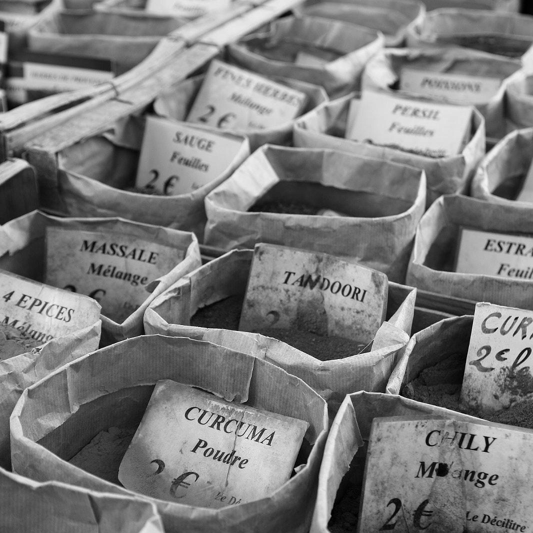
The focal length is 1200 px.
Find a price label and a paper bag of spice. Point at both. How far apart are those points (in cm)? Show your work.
Price label: pixel (209, 449), depth: about 75.1 cm
Paper bag of spice: pixel (355, 447), depth: about 73.6 cm
Gap across the image: about 9.1 cm
Depth gap = 75.1 - 73.6 = 1.5 cm
Total distance = sqrt(gap across the image^2 + depth gap^2) = sqrt(9.1^2 + 1.5^2) = 9.2 cm
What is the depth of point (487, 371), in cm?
81.2
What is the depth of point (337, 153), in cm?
99.5
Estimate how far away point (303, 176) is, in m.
1.02
